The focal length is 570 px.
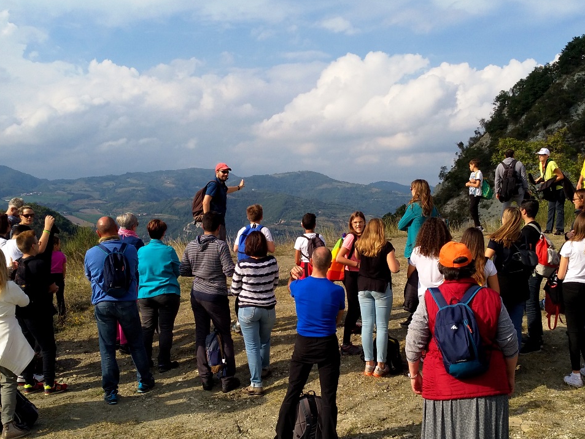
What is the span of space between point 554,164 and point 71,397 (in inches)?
391

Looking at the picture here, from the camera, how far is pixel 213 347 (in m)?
6.64

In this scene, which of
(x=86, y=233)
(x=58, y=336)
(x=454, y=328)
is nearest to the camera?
(x=454, y=328)

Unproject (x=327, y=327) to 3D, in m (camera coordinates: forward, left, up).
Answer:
(4.69, -0.29, -0.88)

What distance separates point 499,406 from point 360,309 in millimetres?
3373

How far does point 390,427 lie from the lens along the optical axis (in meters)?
5.41

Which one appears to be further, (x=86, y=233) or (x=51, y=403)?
(x=86, y=233)

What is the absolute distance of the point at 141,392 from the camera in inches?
266

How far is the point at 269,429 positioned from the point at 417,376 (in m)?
2.47

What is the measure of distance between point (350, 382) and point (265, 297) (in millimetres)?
1525

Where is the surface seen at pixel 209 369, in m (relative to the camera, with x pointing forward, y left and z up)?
(6.66, 0.94, -1.72)

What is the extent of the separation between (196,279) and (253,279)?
0.89 metres

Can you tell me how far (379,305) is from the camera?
629cm

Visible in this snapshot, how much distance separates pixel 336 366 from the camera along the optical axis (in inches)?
187

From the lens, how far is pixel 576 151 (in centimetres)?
3073

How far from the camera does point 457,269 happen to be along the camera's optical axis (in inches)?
132

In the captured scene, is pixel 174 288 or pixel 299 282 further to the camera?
pixel 174 288

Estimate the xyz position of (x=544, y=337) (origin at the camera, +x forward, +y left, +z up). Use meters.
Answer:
(7.53, -3.37, -1.59)

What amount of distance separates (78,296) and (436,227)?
8706 millimetres

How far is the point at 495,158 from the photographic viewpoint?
62.1 ft

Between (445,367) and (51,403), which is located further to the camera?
(51,403)

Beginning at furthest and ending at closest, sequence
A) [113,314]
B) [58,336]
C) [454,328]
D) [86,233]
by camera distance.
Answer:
[86,233], [58,336], [113,314], [454,328]

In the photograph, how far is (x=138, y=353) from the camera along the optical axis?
21.4ft
